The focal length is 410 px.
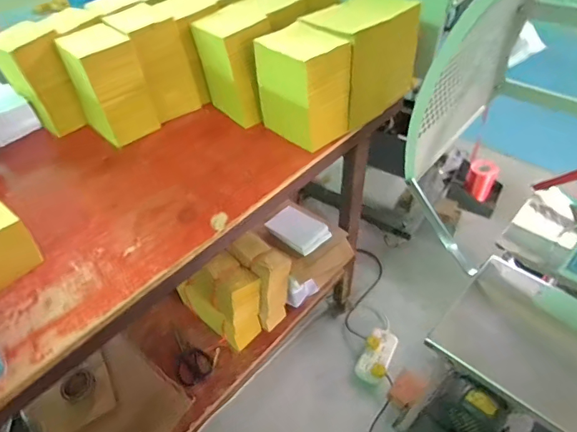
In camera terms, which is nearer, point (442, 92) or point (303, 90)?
point (303, 90)

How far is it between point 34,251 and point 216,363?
0.593 metres

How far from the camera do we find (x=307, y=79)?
30.51 inches

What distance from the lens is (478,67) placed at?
1088 millimetres

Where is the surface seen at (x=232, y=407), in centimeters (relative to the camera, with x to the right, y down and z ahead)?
(-17.6, 60.4, 126.5)

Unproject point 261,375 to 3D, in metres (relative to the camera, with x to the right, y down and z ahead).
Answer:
(-0.091, 0.529, 1.346)

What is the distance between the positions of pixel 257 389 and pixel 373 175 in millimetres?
1133

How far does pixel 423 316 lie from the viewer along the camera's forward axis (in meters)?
1.560

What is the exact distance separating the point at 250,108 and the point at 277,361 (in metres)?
0.850

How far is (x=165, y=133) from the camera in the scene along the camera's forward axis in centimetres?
94.9

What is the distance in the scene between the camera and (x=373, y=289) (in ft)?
5.765

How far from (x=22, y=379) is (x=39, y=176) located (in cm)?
49.5

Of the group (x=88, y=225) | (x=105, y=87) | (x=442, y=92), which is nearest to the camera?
(x=88, y=225)

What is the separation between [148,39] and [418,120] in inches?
23.36

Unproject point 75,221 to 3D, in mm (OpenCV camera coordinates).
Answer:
(-404, 10, 761)

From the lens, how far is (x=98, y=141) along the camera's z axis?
96.0cm

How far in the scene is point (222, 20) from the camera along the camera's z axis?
0.911 meters

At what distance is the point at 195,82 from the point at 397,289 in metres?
1.142

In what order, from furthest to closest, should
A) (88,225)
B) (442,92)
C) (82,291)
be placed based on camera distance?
(442,92)
(88,225)
(82,291)

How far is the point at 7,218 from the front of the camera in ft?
2.096

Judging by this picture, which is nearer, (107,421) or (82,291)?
(82,291)

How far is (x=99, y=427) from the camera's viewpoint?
886 mm

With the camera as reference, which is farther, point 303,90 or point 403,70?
point 403,70
